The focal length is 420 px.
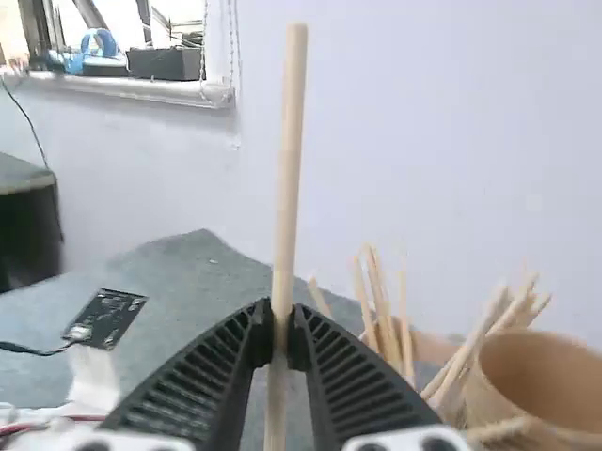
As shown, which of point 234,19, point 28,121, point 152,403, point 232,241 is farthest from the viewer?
point 28,121

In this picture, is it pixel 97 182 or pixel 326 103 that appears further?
pixel 97 182

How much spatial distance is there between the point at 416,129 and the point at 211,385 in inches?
16.83

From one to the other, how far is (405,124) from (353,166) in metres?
0.089

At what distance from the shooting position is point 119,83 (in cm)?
82.4

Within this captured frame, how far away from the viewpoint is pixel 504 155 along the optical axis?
0.419m

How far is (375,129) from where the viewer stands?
50.1 cm

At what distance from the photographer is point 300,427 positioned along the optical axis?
394 millimetres

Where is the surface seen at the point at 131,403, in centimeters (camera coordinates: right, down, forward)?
(-3.5, 3.4, 8.3)

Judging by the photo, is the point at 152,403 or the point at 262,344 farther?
the point at 262,344

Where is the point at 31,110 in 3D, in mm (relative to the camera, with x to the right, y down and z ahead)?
(-743, -310, 1130)

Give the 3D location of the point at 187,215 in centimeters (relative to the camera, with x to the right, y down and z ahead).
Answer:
(-23.2, -2.1, 79.6)

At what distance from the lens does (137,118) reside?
2.670ft

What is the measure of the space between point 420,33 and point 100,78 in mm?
710

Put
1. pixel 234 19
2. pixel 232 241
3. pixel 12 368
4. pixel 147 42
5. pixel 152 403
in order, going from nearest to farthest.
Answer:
1. pixel 152 403
2. pixel 12 368
3. pixel 234 19
4. pixel 232 241
5. pixel 147 42

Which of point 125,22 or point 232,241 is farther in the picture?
point 125,22

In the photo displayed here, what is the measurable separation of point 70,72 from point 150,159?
0.461 metres

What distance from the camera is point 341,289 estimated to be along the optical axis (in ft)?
1.979

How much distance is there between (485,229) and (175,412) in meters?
0.428

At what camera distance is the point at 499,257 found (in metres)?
0.452

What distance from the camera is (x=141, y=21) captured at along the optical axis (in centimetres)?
97.3

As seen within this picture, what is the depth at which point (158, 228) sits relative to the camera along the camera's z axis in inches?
34.61

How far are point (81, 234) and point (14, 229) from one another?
29.2cm
